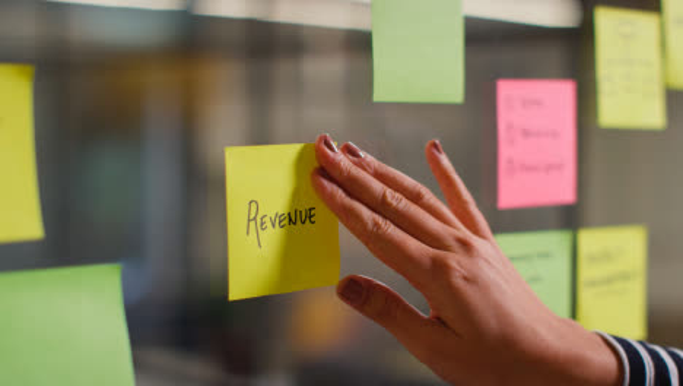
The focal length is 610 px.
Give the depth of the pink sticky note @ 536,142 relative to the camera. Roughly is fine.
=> Around 37 cm.
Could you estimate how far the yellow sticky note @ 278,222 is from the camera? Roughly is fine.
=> Around 29 cm.
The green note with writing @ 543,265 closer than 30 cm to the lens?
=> No.
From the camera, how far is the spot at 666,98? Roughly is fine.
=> Around 42 cm.
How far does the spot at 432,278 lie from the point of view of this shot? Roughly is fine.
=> Around 28 cm.
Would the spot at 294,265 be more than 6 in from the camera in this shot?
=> Yes.
